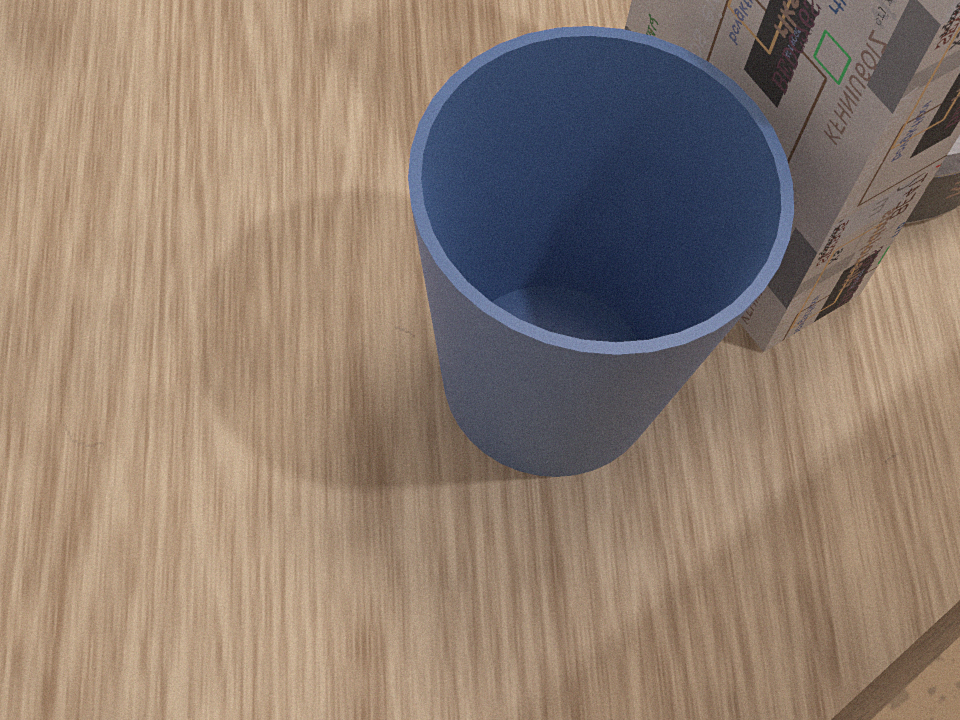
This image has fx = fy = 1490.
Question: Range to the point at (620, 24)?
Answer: 498 millimetres

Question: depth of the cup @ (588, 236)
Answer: 426 millimetres

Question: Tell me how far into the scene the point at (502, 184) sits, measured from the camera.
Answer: 400 millimetres

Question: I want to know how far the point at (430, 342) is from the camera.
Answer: 440 millimetres

